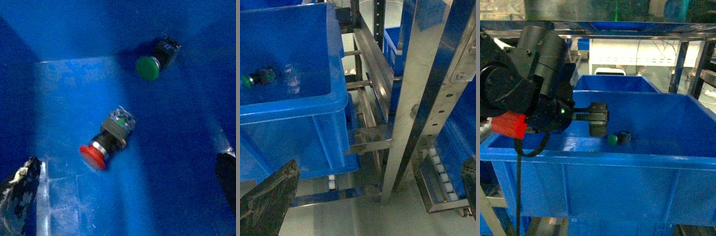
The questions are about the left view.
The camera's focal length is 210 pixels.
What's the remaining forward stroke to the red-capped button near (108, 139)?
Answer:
11.7 cm.
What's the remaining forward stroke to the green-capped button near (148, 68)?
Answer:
20.7 cm.
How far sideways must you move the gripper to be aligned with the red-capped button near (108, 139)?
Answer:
1.2 cm left.
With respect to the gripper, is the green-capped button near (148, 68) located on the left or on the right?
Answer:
Right.
